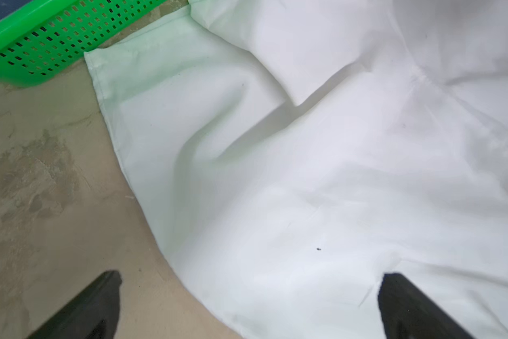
depth to the green basket at pixel <23, 50>: 0.220 m
Image up/down needed from the gripper's centerline for the green basket at pixel <23, 50>: up
